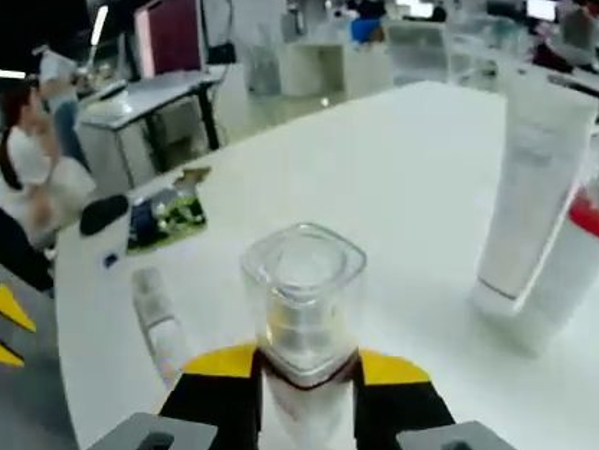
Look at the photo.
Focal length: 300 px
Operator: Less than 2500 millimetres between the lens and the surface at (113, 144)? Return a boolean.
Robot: True
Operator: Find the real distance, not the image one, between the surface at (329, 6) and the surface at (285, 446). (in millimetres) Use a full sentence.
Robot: The 3D distance between the surface at (329, 6) and the surface at (285, 446) comes to 5120 millimetres.
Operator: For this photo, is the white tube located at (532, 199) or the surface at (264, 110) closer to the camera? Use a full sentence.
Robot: For the white tube located at (532, 199) versus the surface at (264, 110), closer to the camera is the white tube located at (532, 199).
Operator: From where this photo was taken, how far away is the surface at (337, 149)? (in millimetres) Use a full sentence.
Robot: From the viewpoint of this photo, the surface at (337, 149) is 514 millimetres away.
